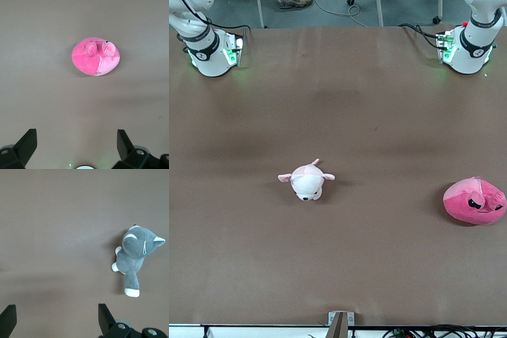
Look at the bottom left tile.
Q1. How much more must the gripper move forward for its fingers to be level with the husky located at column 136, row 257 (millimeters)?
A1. 344 millimeters

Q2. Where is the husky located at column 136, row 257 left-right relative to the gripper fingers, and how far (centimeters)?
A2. Right by 26.8 centimeters

